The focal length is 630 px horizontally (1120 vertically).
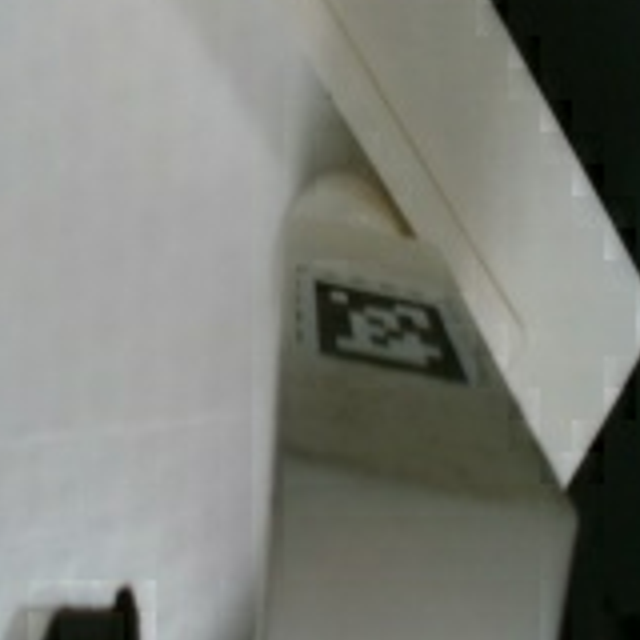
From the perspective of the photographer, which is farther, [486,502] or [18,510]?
[18,510]

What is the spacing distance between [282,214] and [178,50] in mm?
31

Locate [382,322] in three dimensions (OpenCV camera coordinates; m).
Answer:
(0.009, 0.000, 0.093)

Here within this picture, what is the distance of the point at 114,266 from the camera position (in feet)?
0.49

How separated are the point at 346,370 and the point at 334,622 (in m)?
0.02

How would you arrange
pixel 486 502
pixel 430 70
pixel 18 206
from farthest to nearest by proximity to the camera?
1. pixel 18 206
2. pixel 430 70
3. pixel 486 502

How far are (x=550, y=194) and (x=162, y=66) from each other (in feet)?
0.28

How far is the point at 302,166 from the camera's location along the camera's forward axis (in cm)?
14.9

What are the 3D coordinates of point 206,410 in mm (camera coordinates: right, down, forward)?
(-28, 13, 158)

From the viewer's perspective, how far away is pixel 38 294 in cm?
15.0

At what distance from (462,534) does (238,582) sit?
0.11 m

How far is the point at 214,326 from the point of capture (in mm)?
154

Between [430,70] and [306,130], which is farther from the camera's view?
[306,130]

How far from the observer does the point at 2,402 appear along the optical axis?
0.506 ft

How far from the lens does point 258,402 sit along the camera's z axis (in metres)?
0.16

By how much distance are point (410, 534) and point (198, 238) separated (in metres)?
0.10

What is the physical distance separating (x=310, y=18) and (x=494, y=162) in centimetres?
3.9

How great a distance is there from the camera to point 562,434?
13.4 cm

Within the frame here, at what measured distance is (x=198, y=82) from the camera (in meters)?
0.14

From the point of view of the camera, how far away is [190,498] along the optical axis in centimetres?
16.1

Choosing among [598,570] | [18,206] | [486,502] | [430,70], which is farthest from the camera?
[598,570]

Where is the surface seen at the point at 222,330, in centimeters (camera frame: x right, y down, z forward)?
(-2.4, 0.1, 15.4)

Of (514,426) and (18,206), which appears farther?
(18,206)
